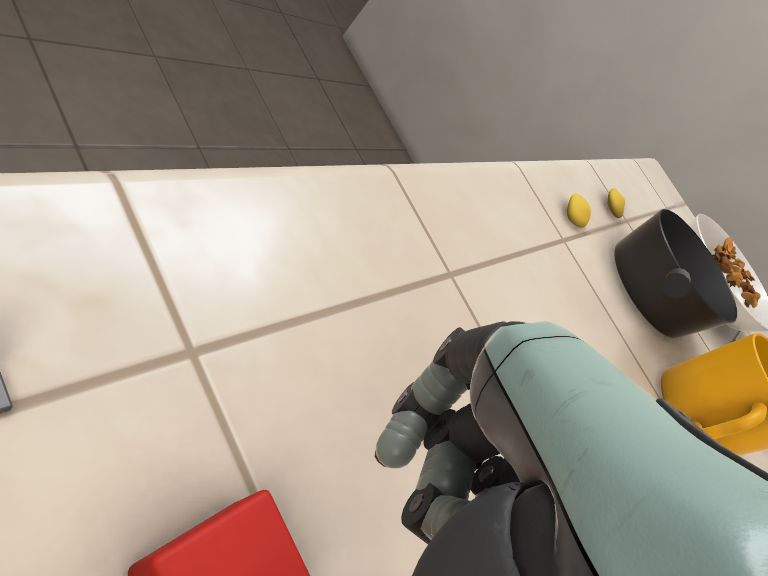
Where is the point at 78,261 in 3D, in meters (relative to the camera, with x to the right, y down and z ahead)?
(-0.135, -0.012, 0.240)

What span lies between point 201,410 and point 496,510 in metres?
0.181

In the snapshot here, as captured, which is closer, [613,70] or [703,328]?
[703,328]

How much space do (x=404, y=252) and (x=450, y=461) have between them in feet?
0.781

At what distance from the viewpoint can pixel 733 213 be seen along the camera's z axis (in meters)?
1.423

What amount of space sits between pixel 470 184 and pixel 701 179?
123.9 cm

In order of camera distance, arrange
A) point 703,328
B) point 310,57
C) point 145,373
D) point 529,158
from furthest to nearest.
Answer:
point 310,57, point 529,158, point 703,328, point 145,373

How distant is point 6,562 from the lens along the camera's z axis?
17.8 cm

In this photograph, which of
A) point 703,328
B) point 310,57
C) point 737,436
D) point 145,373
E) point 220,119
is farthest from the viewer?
point 310,57

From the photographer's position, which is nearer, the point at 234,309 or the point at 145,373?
the point at 145,373

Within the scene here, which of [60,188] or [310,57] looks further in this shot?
[310,57]

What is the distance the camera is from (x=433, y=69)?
192.0 cm

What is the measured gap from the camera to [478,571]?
90mm

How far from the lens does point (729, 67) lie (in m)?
1.370

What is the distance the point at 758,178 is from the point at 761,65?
273 mm

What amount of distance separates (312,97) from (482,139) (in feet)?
1.952

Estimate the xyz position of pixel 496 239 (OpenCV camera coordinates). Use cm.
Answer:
(10.2, -4.4, 48.8)

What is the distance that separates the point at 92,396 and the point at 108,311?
0.128 feet

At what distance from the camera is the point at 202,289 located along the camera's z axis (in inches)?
10.74

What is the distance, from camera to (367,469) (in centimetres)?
28.4

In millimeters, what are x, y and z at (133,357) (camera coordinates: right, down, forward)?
(-109, 30, 235)

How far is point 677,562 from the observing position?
68mm

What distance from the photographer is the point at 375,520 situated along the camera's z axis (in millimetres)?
273
